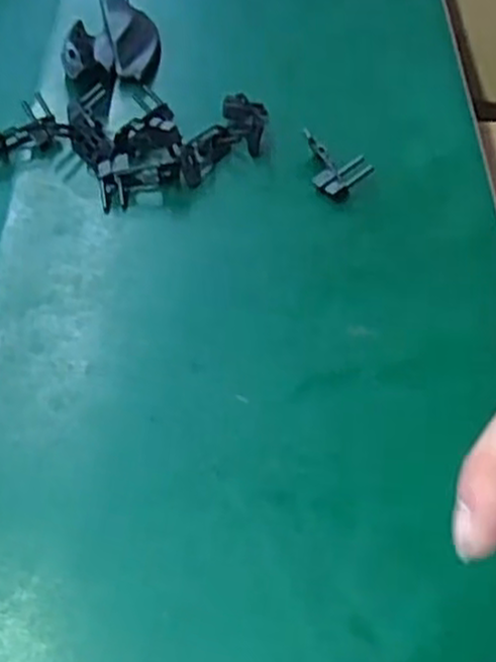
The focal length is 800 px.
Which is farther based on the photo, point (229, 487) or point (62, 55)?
point (62, 55)

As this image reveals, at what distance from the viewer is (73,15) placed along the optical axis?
0.512m

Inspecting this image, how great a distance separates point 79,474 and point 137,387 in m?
0.047

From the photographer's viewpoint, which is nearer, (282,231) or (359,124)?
(282,231)

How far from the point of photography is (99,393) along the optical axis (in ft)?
1.132

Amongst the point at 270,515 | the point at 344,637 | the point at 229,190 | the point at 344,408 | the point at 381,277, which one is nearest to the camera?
the point at 344,637

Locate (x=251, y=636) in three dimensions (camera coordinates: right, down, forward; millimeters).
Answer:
(1, 109, 281)

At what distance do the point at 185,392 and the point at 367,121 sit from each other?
198mm

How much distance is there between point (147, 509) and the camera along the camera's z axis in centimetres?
31.1

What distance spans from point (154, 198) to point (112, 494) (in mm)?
176

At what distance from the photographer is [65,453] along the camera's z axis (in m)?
0.327

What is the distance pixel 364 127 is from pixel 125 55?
0.512 feet

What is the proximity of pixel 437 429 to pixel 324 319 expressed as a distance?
0.075 meters

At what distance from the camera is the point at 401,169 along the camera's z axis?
1.446ft

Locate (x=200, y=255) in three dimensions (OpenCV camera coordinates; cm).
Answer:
(-2.4, -3.7, 40.2)

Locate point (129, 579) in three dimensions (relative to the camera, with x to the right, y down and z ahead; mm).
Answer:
(-44, 93, 293)

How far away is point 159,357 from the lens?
1.173 feet

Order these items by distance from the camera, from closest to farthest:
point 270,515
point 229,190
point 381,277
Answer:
point 270,515
point 381,277
point 229,190

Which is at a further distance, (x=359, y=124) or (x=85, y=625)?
(x=359, y=124)

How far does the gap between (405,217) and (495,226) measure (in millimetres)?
43

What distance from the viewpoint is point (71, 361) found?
356 mm

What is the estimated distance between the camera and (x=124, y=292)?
0.381m

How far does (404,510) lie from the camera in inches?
12.20
